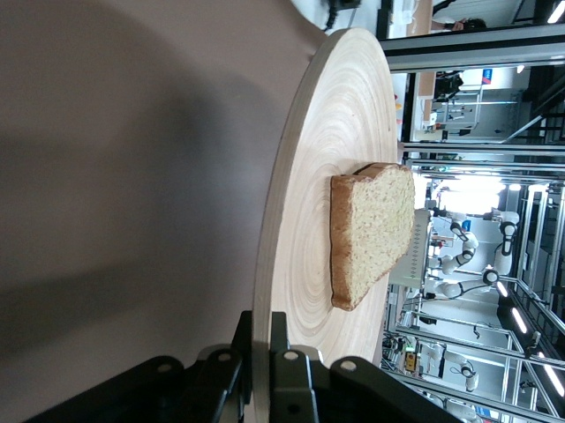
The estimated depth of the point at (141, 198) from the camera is 24.7 cm.
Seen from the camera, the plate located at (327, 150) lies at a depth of 23.9 cm.
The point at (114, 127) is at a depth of 22.1 cm.
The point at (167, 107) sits 26.2 cm from the camera.
